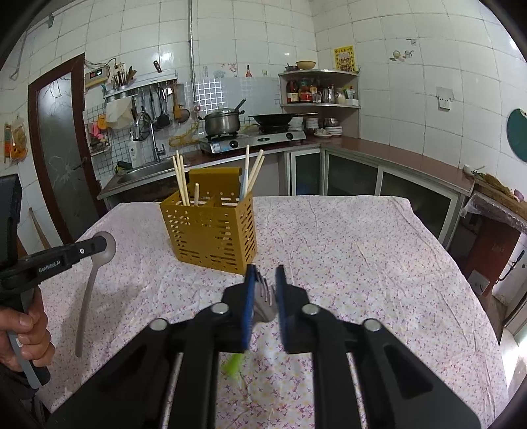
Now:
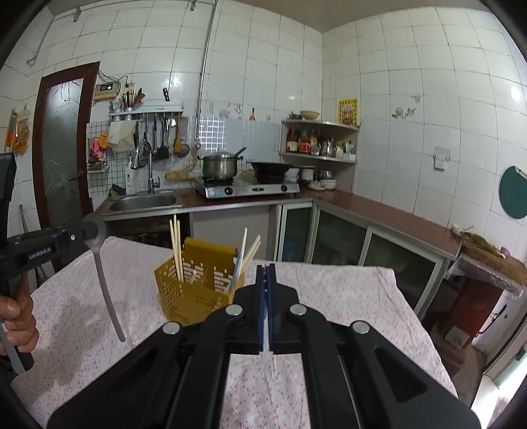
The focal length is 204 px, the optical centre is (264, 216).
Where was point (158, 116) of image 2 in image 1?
[153, 87]
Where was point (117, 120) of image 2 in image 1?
[112, 100]
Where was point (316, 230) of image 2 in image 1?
[327, 176]
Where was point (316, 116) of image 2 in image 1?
[313, 65]
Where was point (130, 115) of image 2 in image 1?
[125, 93]
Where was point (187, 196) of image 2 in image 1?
[194, 158]
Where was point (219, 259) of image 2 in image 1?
[224, 181]
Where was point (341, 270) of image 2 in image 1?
[355, 199]
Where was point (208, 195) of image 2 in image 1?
[213, 151]
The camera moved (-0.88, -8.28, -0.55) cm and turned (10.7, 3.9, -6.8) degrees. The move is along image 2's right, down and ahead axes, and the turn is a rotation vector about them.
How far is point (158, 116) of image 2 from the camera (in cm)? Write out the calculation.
Match in image 1: (153, 87)
Lens distortion: too large to triangulate
Estimated depth ≈ 122.9 cm
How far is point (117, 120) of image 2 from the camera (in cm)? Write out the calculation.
Match in image 1: (112, 100)
Lens distortion: too large to triangulate
Estimated depth ≈ 104.3 cm
